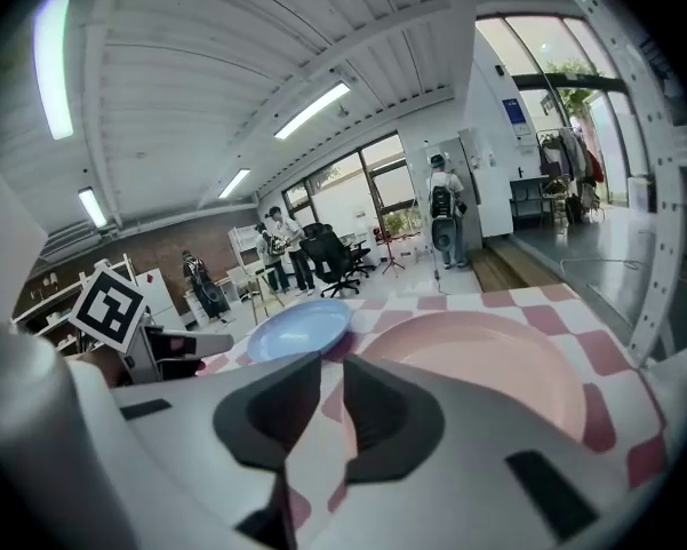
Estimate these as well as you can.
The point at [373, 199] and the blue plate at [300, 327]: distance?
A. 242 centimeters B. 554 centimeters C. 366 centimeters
C
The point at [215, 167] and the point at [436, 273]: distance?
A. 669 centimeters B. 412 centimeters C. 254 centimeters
B
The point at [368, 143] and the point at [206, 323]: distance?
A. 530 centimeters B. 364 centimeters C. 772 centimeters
A
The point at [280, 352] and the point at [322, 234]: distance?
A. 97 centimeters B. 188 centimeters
B
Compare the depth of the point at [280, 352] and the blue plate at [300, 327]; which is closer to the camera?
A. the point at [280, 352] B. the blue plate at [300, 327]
A
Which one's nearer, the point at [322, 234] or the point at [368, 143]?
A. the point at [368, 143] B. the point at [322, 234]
B
